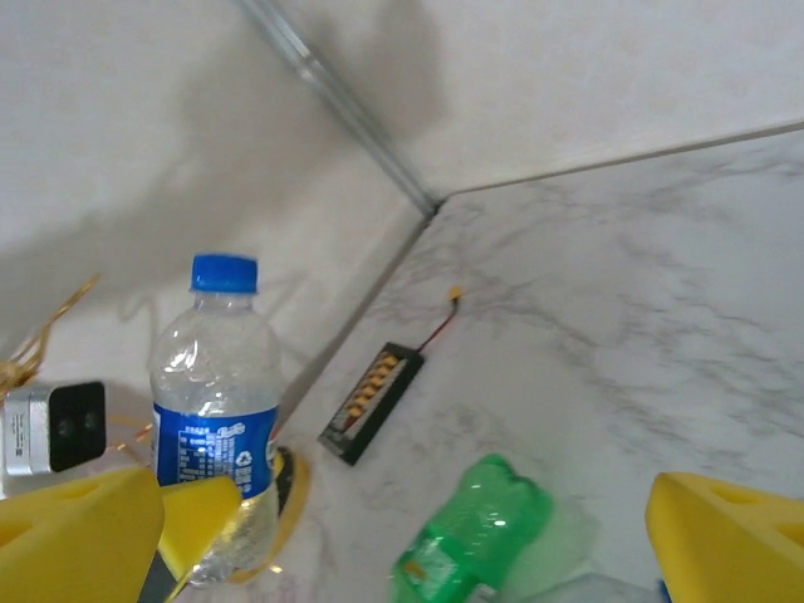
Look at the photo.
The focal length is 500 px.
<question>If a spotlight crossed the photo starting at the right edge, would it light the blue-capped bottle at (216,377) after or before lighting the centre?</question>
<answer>after</answer>
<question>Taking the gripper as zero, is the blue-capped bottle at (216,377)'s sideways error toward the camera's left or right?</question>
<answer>left</answer>
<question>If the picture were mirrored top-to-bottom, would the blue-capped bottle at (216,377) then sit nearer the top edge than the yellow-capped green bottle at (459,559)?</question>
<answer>no</answer>
